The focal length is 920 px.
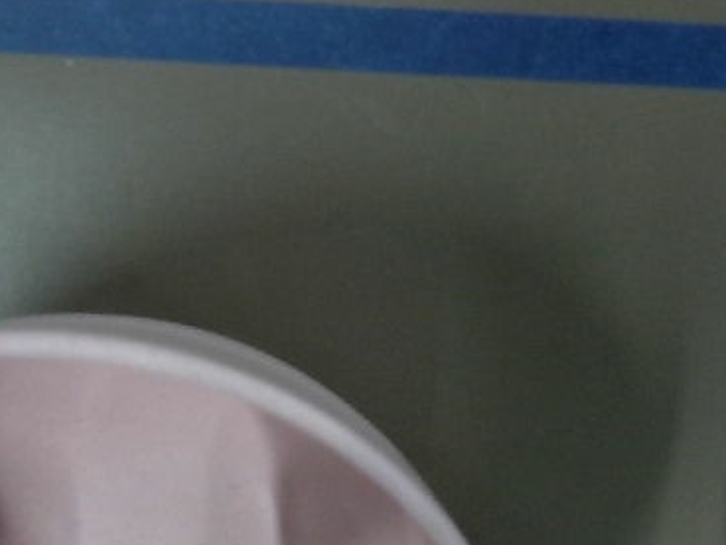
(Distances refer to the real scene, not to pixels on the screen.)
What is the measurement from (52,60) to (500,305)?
0.273ft

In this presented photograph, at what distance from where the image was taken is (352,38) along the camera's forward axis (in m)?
0.148

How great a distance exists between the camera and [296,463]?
15.9 cm

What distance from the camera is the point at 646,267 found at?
15.7 cm

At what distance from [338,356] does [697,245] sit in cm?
6.4

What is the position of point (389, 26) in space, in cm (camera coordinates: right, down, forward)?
(0.4, -3.8, 14.7)

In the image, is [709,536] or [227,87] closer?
[227,87]

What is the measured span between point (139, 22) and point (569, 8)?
0.067 m

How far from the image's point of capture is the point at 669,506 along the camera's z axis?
0.552ft

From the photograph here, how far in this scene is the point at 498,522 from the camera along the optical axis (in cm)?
16.8

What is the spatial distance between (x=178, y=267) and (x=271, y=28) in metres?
0.042

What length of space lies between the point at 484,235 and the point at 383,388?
0.105 feet

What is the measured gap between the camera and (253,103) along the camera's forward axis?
14.9 centimetres

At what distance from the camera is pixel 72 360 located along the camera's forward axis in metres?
0.151

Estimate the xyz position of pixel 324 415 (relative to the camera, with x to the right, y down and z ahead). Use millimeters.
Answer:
(-6, 21, 136)

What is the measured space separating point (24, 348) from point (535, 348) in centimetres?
8.5

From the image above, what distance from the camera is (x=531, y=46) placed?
14.9 cm

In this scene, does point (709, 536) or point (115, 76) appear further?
point (709, 536)

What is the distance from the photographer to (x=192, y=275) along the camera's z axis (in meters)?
0.156

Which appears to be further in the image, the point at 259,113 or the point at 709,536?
the point at 709,536

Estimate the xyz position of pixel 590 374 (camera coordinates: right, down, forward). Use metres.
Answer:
(0.040, 0.018, 0.162)
